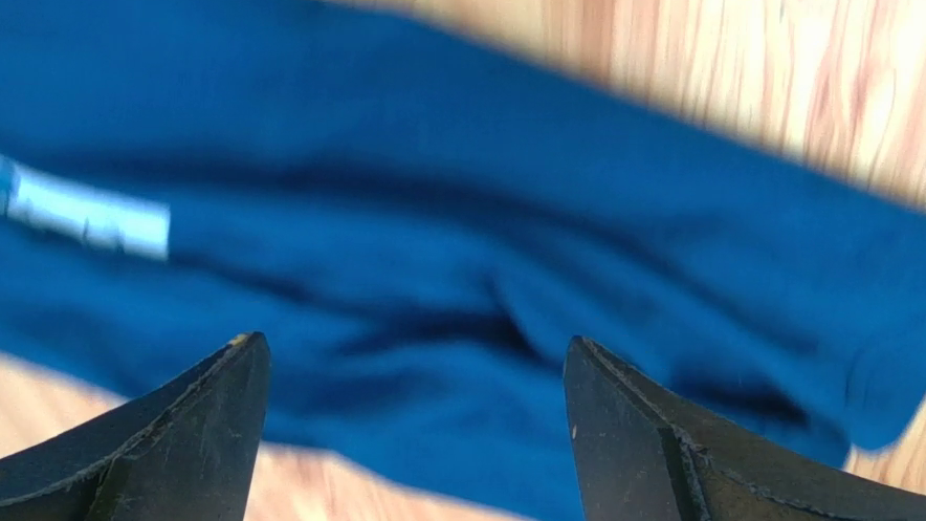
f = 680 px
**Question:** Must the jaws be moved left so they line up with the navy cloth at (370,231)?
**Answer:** Yes.

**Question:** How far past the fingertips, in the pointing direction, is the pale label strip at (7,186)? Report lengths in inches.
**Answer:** ~4.4 in.

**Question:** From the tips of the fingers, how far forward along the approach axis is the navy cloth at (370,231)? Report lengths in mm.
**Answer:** ~79 mm.

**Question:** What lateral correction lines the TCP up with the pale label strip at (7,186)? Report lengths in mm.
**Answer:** 161 mm to the left.

